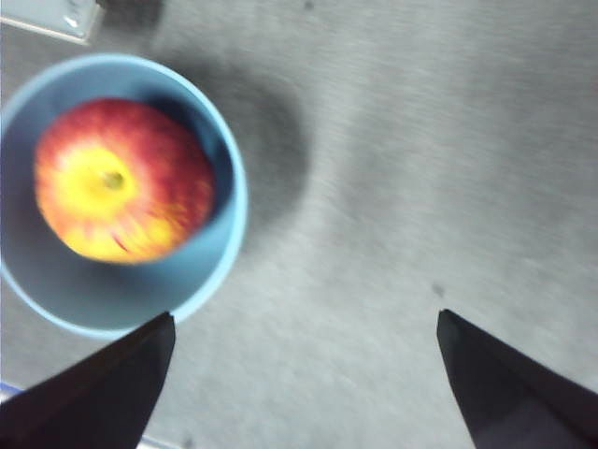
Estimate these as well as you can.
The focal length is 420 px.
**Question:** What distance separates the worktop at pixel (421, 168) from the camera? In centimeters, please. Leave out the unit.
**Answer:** 22.5

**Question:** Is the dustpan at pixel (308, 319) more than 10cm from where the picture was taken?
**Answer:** can't see any dustpan

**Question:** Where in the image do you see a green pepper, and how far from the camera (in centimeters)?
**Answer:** not visible

